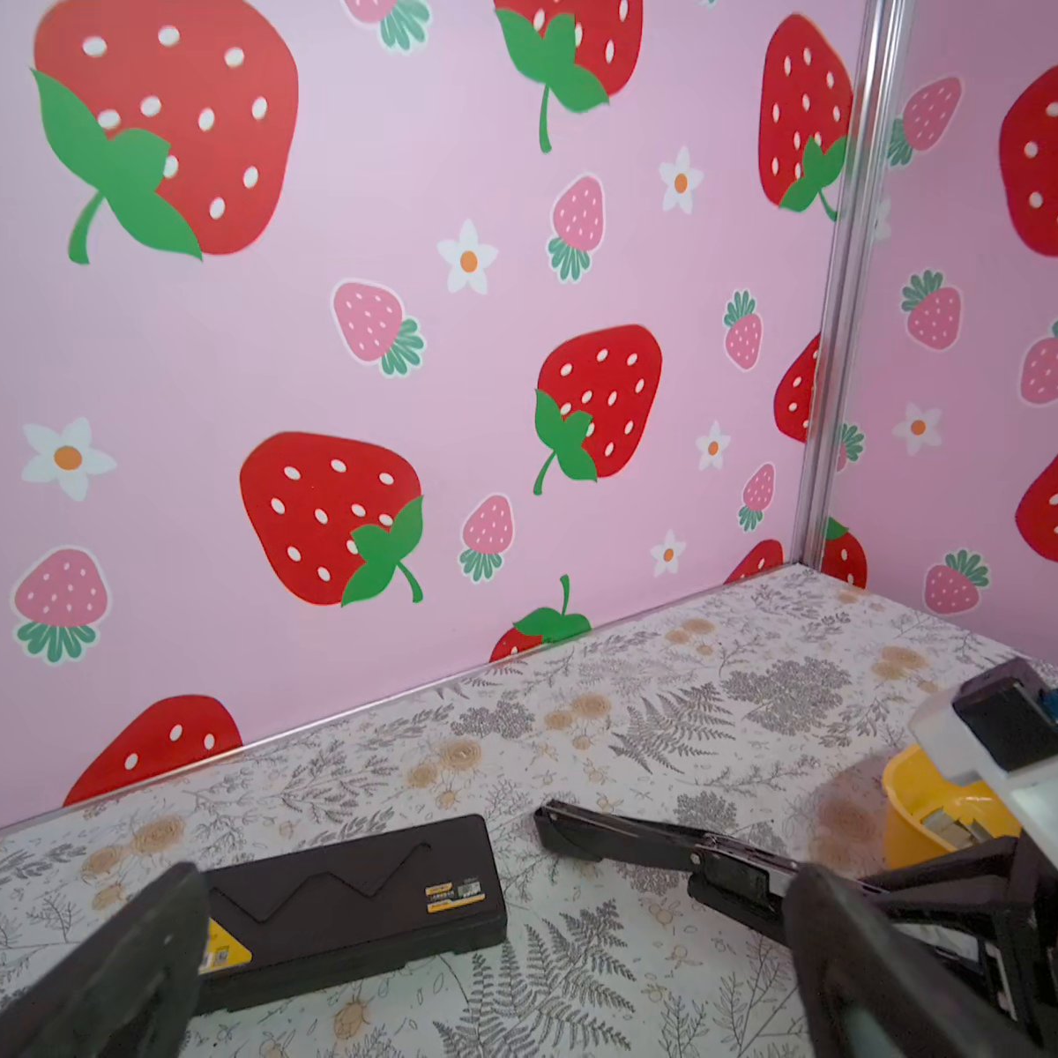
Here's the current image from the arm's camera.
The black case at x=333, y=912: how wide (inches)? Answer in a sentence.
To grasp the black case at x=333, y=912, the gripper must open about 3.5 inches.
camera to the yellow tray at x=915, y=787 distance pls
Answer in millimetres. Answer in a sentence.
Along the camera's viewing axis, the yellow tray at x=915, y=787 is 452 millimetres out.
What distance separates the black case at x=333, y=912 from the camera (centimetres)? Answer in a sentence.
The distance between the lens and the black case at x=333, y=912 is 39.5 centimetres.
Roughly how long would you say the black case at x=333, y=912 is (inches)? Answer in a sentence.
The longest visible dimension of the black case at x=333, y=912 is 6.9 inches.
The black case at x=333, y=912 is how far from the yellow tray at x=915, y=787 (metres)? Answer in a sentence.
Measured in 3D, the distance from the yellow tray at x=915, y=787 to the black case at x=333, y=912 is 0.437 metres.
